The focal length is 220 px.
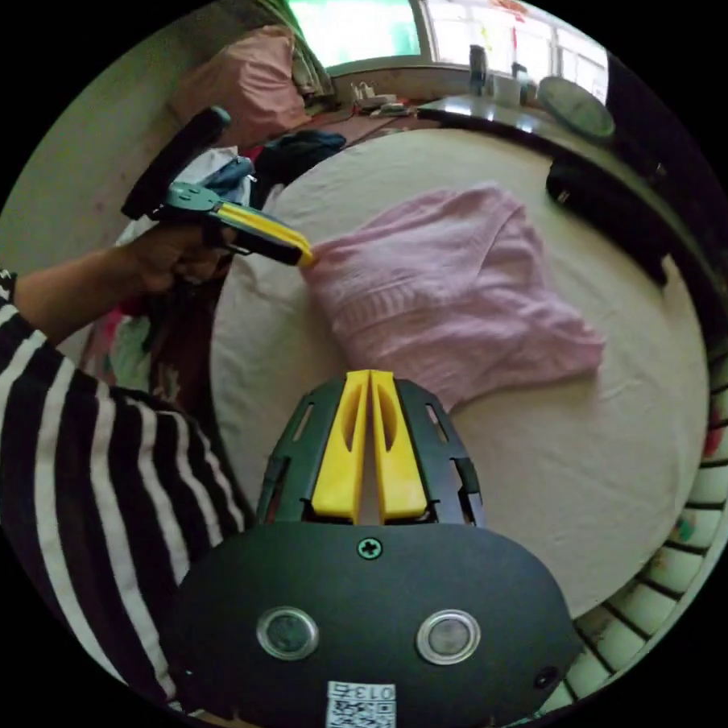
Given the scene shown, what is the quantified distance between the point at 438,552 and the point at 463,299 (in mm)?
226

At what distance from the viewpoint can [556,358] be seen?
7.31 inches

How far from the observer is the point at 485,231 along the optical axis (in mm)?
251

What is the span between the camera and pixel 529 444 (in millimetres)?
179

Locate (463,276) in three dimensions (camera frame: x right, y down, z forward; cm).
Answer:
(11.0, -9.9, 22.8)

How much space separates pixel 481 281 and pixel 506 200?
0.642ft

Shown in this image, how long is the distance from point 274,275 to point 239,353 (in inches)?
5.29

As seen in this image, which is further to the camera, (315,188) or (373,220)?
(315,188)

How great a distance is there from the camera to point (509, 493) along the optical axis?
0.565 feet

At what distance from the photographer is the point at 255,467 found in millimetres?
251

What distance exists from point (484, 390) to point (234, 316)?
0.371m

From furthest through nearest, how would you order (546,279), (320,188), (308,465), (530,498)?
(320,188)
(546,279)
(530,498)
(308,465)

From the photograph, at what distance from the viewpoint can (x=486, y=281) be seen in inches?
9.01

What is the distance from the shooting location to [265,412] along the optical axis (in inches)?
10.49

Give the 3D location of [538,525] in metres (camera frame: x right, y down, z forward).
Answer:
(0.181, 0.164, 0.151)

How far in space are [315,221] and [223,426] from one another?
36.6cm

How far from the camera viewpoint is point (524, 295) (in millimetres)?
222

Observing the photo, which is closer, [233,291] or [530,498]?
[530,498]

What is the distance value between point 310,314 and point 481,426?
0.242 m

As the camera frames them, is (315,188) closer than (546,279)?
No

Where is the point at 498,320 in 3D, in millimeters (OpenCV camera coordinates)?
(138, -46, 207)

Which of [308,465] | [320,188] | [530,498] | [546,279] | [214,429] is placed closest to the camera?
[308,465]

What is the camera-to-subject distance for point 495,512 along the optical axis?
17.0 cm
